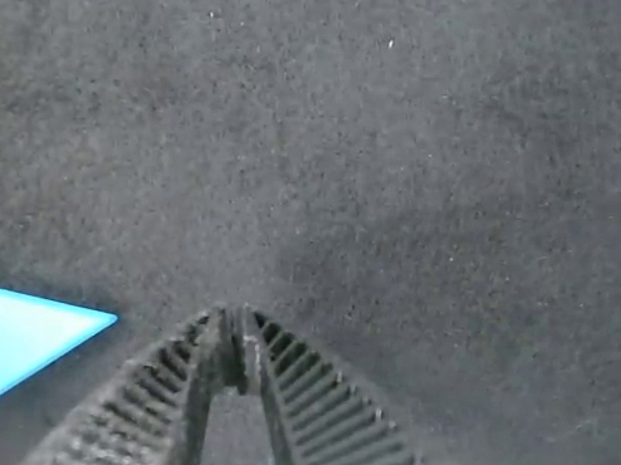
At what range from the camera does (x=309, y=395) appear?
0.325 feet

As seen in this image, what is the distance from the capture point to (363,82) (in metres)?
0.150

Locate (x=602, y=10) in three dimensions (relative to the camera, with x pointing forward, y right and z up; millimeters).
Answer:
(151, 76, 57)

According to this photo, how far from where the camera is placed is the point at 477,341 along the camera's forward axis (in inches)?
5.73

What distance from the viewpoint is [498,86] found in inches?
5.90

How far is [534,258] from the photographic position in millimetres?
147

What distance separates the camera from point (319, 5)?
15.1cm

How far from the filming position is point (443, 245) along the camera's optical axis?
0.483ft

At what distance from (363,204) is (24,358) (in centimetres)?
9.3

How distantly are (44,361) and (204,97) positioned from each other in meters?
0.078

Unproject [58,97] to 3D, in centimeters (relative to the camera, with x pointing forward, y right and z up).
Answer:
(15.0, -6.6, 3.5)

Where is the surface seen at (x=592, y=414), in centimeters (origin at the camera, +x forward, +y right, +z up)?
(14.5, 7.2, -4.6)

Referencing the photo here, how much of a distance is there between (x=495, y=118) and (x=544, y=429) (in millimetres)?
80

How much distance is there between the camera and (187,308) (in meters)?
0.146

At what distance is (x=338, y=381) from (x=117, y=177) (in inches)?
3.28

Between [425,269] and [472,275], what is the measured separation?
0.012 m

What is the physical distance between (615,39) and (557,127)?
0.090 ft

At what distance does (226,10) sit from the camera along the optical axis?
15.1 cm
